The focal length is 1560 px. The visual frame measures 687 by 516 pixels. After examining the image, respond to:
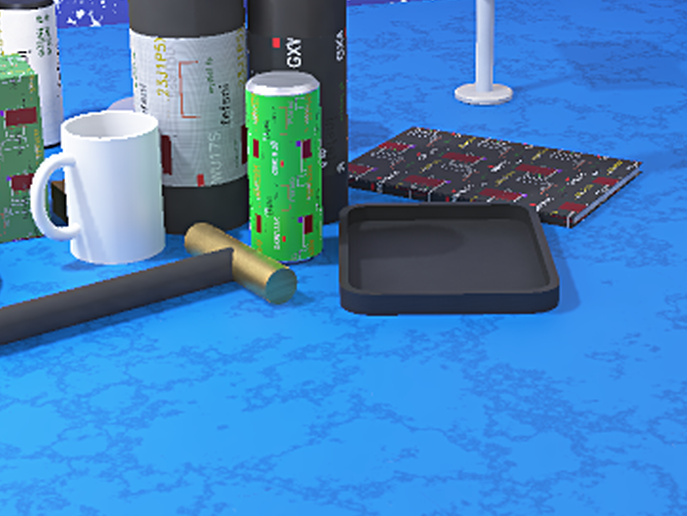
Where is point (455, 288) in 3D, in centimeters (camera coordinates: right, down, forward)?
(7.8, 2.1, 109.1)

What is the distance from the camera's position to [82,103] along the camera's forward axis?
1.538m

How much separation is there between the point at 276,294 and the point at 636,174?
392mm

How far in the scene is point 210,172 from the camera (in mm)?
1183

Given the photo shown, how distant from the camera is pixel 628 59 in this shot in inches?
65.31

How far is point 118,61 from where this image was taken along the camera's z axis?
5.527 feet

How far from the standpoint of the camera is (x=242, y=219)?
1.217 m

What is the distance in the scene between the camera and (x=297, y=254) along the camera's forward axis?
113.6 centimetres

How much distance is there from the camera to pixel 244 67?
1184mm

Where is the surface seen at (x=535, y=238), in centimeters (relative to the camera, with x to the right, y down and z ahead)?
(14.1, -1.4, 115.3)

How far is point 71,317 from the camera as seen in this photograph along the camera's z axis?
3.381ft

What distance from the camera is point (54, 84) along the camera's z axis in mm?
1387

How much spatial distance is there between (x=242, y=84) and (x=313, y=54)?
61mm

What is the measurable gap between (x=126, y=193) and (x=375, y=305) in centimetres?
21.0

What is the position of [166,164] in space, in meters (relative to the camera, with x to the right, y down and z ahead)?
(-0.134, -0.071, 1.181)
